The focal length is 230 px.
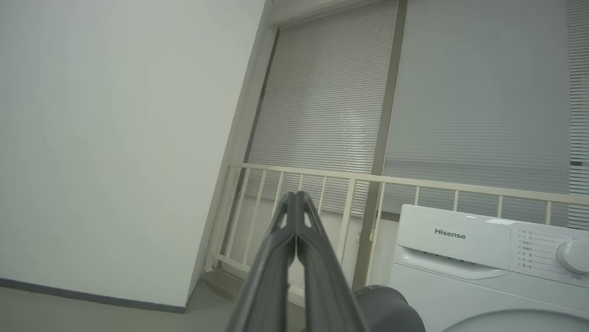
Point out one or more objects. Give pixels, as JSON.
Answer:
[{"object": "white washing machine", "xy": [479, 258]}, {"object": "pale railing", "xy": [368, 178]}, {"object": "white wall", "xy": [115, 139]}]

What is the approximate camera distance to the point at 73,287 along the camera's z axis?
3.082ft

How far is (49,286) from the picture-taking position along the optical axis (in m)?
0.900
